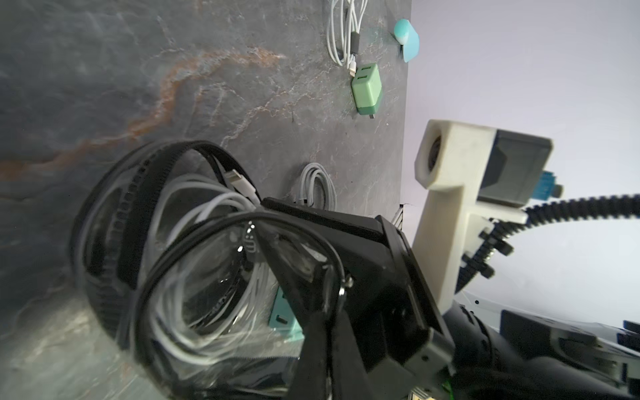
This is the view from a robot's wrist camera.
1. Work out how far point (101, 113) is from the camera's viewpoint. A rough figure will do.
Maybe 9 centimeters.
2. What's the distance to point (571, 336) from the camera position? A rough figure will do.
That's 13 centimeters.
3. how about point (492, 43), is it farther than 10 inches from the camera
Yep.
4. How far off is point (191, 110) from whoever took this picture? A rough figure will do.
About 12 centimeters.
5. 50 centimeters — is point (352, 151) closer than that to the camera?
Yep.
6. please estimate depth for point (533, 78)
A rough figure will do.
Estimated at 51 centimeters.
